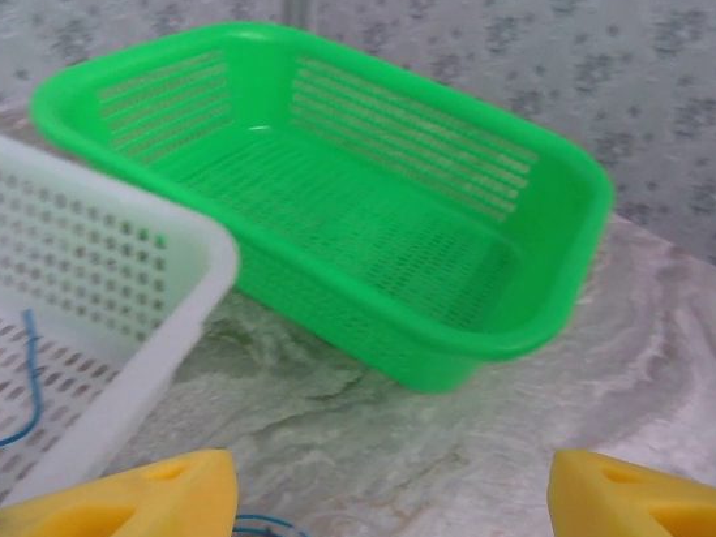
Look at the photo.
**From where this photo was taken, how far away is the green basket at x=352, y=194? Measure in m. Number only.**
0.474

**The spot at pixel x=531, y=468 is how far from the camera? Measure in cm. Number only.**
30.7

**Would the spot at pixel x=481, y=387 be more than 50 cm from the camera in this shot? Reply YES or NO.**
NO.

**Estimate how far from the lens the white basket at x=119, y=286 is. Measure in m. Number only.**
0.297

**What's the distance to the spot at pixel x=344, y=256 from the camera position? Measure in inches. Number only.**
16.2

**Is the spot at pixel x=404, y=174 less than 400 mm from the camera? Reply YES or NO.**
NO.

